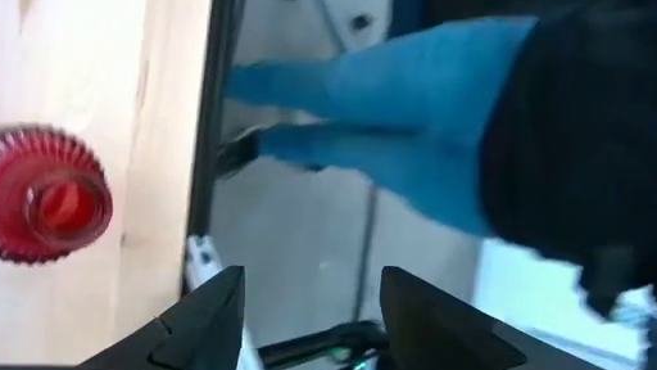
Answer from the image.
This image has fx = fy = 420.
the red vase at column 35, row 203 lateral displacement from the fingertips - 10 cm left
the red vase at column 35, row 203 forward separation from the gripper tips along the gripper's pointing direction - 4 cm
